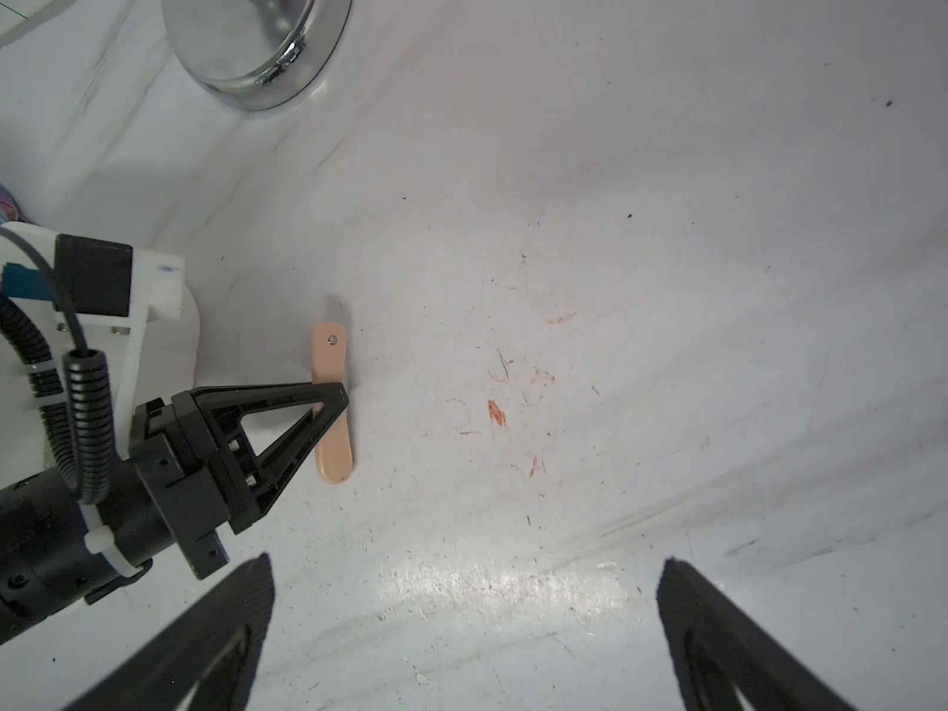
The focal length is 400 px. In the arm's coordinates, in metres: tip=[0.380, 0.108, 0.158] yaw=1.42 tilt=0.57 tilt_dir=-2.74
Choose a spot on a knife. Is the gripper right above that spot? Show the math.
Knife: at (336, 452)
Going straight down, the gripper lands at: (545, 453)
Error right in the picture ≈ -0.136 m
Error up in the picture ≈ -0.009 m
Picture right, in the arm's axes = (cos(yaw), sin(yaw)) = (cos(1.42), sin(1.42)) = (0.150, 0.989)
Picture up, in the arm's axes = (-sin(yaw), cos(yaw)) = (-0.989, 0.150)
Move = error right * picture right + error up * picture up = -0.136 * (0.150, 0.989) + (-0.009) * (-0.989, 0.150) = (-0.011, -0.136) m
Target = tip + move = (0.380, 0.108) + (-0.011, -0.136) = (0.369, -0.028) m
Length of the move = sqrt((-0.011)^2 + (-0.136)^2) = 0.136 m
Lined up (within 0.02 m)? 0.136 >= 0.02, so no
